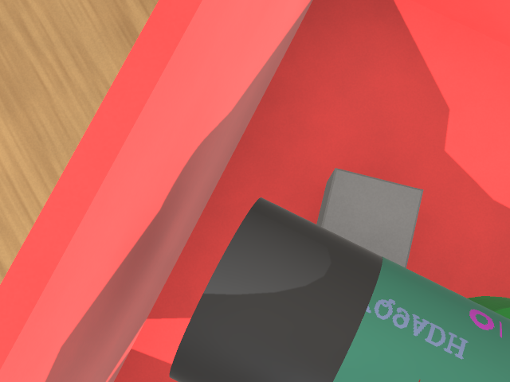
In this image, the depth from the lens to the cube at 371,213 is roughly 0.274 metres.
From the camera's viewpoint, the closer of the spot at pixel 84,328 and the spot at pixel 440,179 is the spot at pixel 84,328.
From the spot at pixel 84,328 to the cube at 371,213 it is 0.126 metres.
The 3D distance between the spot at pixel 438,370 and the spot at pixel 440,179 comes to 0.142 metres.
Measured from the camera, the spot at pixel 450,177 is 0.311 metres away.
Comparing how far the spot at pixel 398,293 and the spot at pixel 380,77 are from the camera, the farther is the spot at pixel 380,77.
